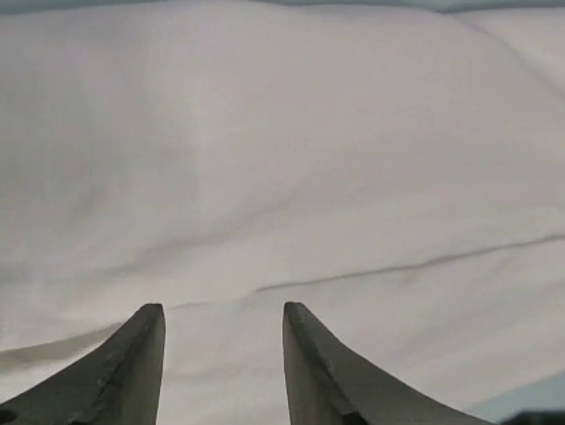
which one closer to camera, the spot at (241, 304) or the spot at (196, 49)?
The spot at (196, 49) is closer.
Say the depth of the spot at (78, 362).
Close to 9.6cm.
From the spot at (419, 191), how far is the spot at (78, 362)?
Just about 20.0cm.
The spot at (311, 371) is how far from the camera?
9.9cm or so.
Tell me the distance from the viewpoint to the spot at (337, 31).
I'd say 21.5cm.
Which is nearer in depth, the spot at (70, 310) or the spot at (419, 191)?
Looks like the spot at (70, 310).
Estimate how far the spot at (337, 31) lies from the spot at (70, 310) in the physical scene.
Around 14.5cm.
